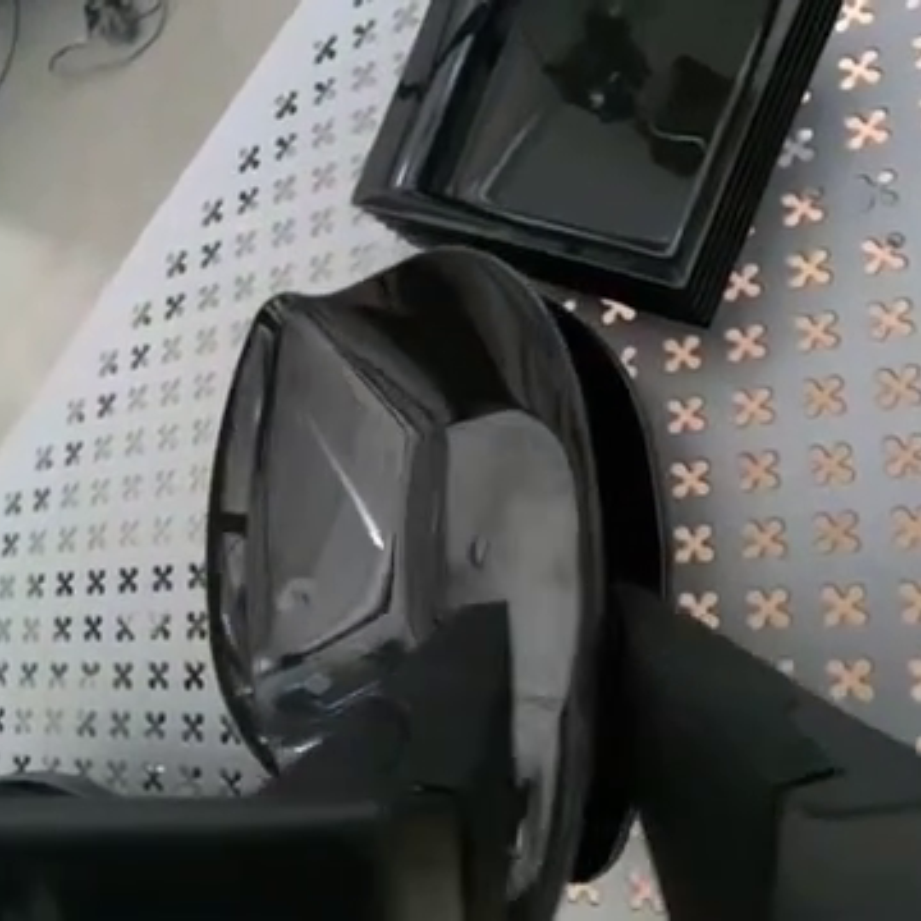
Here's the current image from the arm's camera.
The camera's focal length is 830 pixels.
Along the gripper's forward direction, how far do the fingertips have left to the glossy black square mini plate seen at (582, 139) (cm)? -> The glossy black square mini plate seen at (582, 139) is 5.0 cm ahead.
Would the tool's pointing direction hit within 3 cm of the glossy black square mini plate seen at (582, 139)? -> No.
